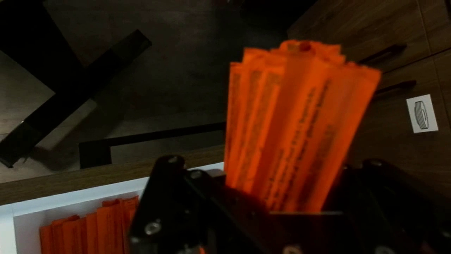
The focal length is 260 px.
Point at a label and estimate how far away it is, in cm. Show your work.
Pixel: (422, 114)
Edge pixels: (418, 96), (426, 131)
Apparent size = √((426 − 418)² + (131 − 96)²) = 36 px
Real size ≈ 9.8 cm
Distance from the camera = focal length × real size ÷ apparent size = 260 × 9.8 ÷ 36 = 70.8 cm
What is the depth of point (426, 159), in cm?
69.9
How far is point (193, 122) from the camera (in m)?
1.160
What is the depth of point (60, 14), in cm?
104.6
